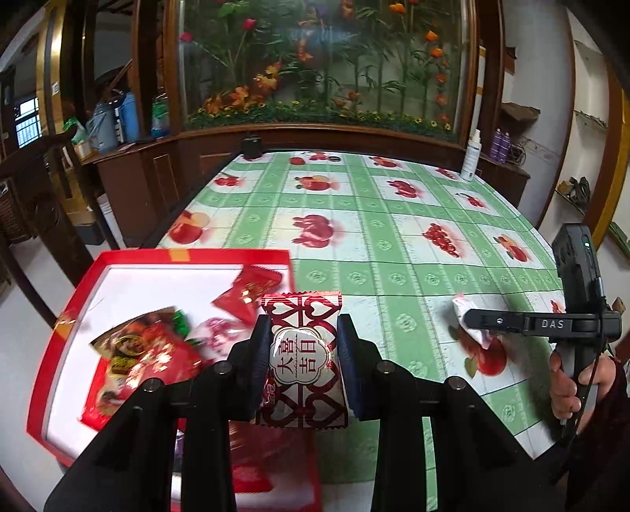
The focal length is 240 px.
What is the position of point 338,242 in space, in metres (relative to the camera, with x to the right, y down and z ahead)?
(0.049, -0.022, 0.339)

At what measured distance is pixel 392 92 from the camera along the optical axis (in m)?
1.103

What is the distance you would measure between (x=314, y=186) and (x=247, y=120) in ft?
3.281

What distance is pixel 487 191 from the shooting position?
0.556 m

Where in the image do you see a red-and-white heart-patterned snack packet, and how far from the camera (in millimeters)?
[302,357], 105 millimeters

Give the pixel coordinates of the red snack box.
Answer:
[59,335]

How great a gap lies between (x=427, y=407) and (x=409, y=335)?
17.6 cm

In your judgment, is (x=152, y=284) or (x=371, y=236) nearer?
(x=152, y=284)

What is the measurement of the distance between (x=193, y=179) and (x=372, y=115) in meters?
1.143

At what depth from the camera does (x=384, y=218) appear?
39.3 cm

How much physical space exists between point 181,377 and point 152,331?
43 millimetres

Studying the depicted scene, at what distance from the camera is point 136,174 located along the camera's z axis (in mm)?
1149

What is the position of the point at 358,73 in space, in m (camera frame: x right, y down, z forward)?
(0.310, -1.030, 1.042)

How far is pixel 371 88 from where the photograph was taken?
1.099m

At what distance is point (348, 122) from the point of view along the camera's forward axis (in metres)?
1.208

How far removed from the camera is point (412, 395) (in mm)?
61

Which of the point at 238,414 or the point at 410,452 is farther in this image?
the point at 238,414

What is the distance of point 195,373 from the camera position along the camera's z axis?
0.454ft

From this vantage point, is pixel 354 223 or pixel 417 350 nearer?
pixel 417 350
